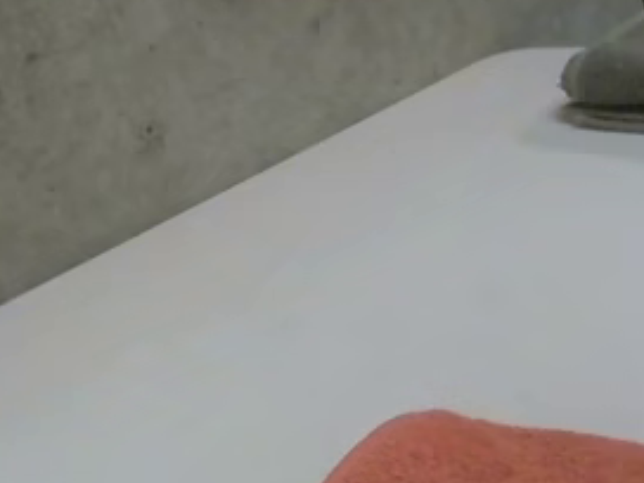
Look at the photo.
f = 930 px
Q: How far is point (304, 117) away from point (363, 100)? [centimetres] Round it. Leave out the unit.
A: 7
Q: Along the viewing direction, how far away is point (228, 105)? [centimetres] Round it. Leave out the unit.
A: 81
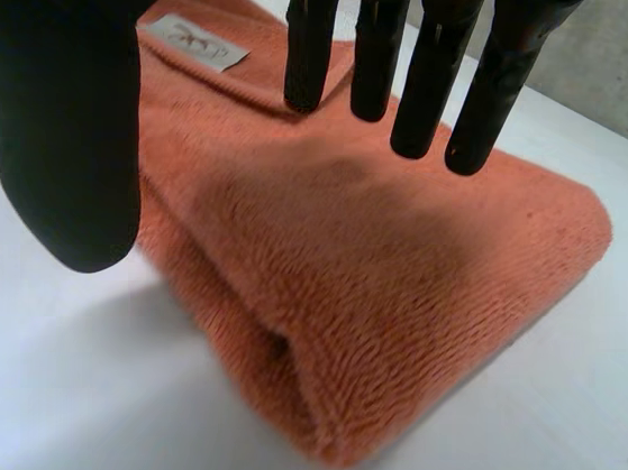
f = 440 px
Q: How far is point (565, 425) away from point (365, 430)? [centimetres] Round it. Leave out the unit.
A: 9
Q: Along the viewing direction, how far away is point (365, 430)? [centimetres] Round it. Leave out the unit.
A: 11
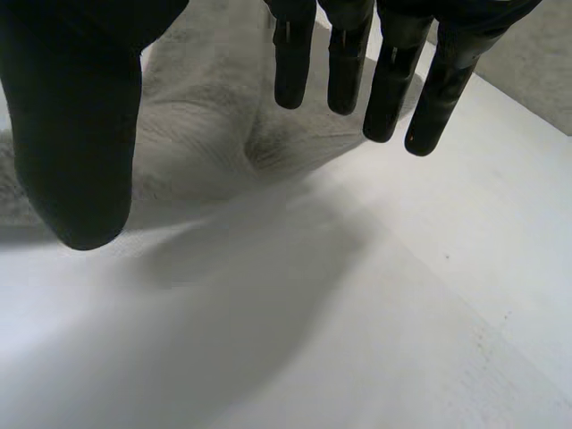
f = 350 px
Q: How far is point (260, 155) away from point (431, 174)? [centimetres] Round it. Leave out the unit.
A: 15
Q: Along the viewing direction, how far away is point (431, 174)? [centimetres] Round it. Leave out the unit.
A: 30
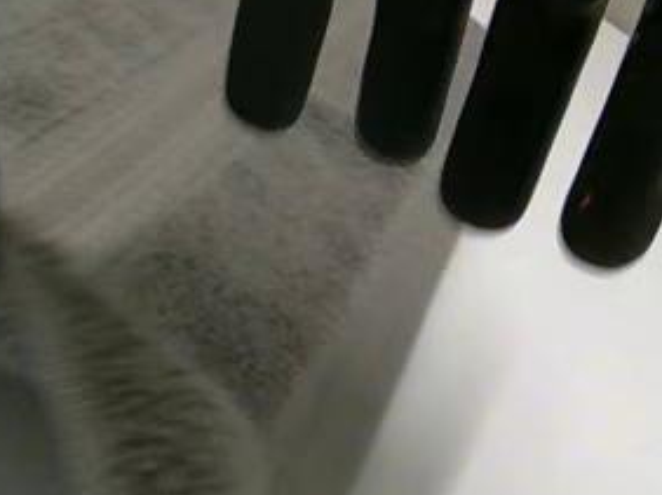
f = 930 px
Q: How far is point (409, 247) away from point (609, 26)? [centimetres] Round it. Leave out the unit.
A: 42
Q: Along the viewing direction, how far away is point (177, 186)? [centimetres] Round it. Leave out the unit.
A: 24
